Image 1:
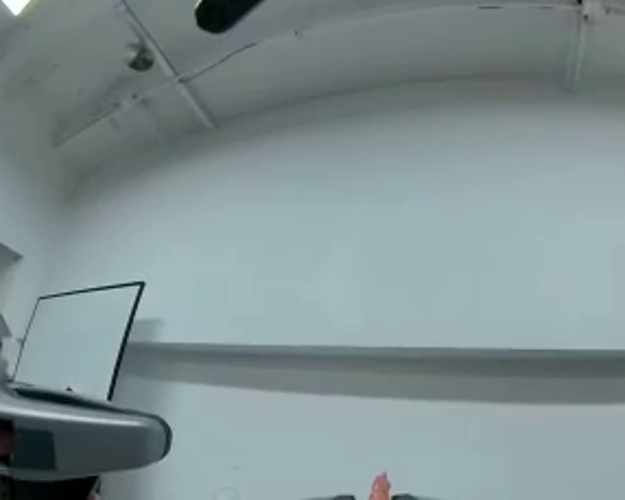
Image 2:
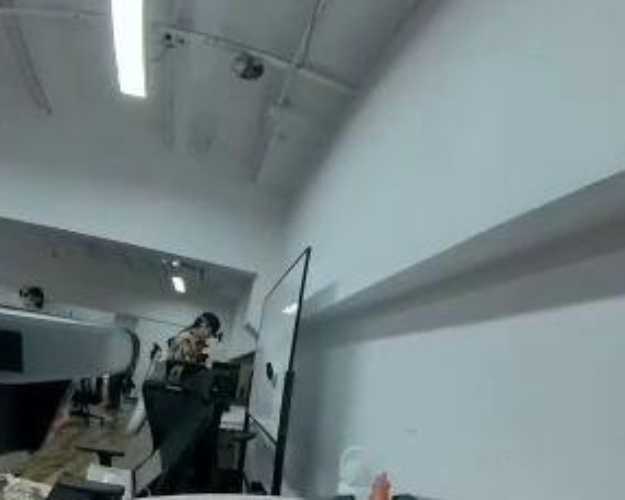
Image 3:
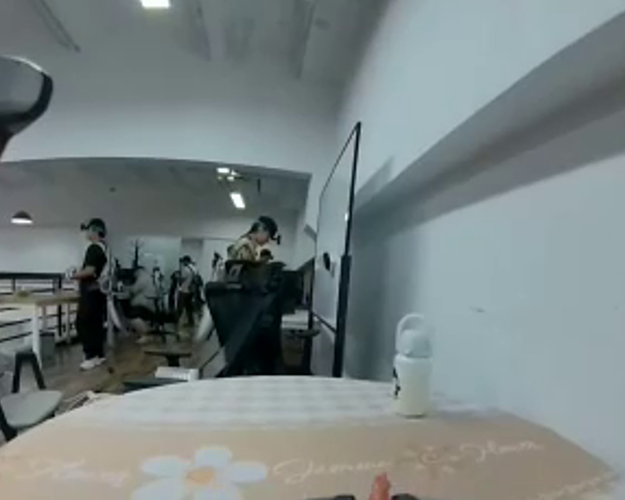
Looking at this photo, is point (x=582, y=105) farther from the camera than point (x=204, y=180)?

nope

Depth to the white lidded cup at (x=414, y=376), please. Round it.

62 cm

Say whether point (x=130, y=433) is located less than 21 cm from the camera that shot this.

nope

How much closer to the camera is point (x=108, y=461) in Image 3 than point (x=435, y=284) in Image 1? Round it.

74 cm

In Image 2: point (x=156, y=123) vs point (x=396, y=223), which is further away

point (x=156, y=123)

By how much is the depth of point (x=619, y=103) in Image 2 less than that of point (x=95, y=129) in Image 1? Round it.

225 cm

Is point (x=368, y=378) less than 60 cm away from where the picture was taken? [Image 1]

nope

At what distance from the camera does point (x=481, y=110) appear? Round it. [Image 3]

76 cm

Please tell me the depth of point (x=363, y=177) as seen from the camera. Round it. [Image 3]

193 cm

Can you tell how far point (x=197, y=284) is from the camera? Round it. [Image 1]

162 cm

